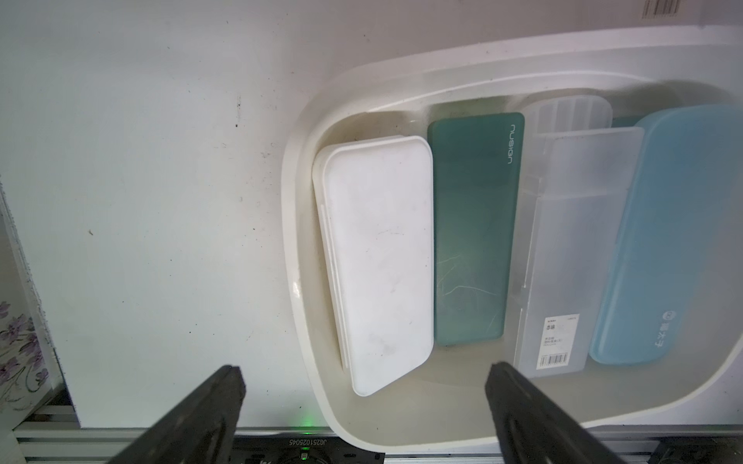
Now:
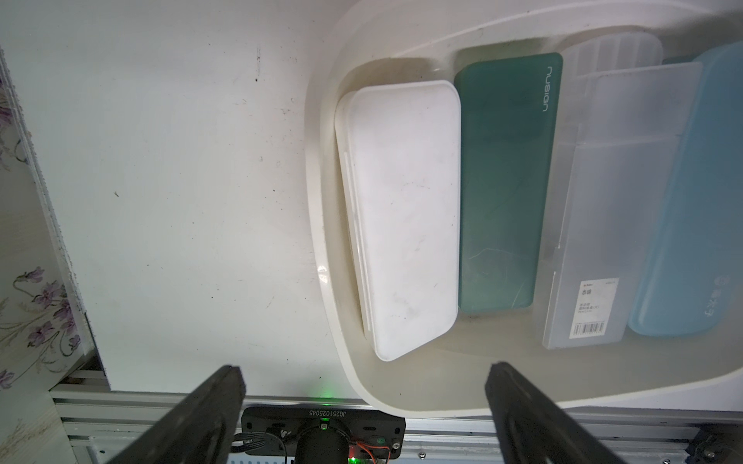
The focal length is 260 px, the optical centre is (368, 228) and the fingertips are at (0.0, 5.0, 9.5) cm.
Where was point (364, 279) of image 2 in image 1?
[341, 322]
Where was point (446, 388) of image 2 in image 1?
[423, 420]
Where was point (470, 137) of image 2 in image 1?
[442, 185]
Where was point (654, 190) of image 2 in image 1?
[607, 236]
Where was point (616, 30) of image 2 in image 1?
[571, 93]
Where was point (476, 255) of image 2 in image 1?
[449, 292]
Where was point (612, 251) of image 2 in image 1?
[573, 290]
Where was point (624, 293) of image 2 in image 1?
[584, 327]
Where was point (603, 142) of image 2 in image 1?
[561, 195]
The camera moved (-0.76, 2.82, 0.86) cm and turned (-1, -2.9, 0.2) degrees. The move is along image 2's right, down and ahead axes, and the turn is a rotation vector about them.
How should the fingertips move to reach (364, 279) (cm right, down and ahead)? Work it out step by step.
Same point in image 1: (341, 322)
Lens distortion: small, but non-square pixels can throw off triangulation
Depth ≈ 20.3 cm
Right of the camera ≈ -0.4 cm
Down from the camera ≈ 3.7 cm
From the fingertips = (right, down, depth) − fingertips = (-0.4, 3.7, 20.3) − (0.0, 5.0, 9.5) = (-0.4, -1.3, 10.8) cm
Between the fingers? no
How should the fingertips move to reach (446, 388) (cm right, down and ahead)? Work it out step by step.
Same point in image 1: (423, 420)
Lens distortion: small, but non-square pixels can throw off triangulation
Depth ≈ 22.7 cm
Right of the camera ≈ 6.8 cm
Down from the camera ≈ 13.1 cm
From the fingertips = (right, down, depth) − fingertips = (6.8, 13.1, 22.7) − (0.0, 5.0, 9.5) = (6.8, 8.1, 13.2) cm
Between the fingers? no
